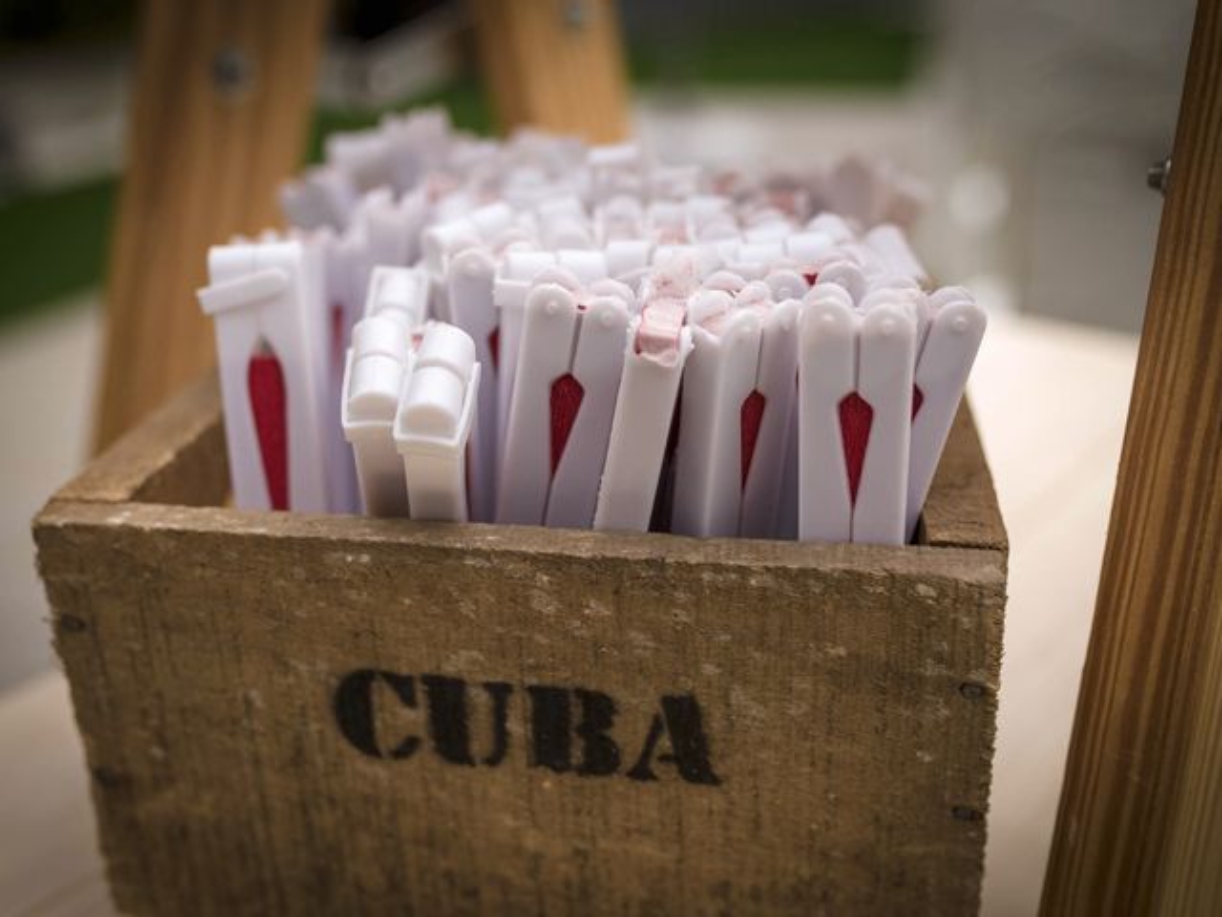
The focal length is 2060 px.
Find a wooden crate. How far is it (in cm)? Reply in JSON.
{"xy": [516, 702], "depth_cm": 51.0}
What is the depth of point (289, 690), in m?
0.521
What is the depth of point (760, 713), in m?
0.498
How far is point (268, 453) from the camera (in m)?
0.571
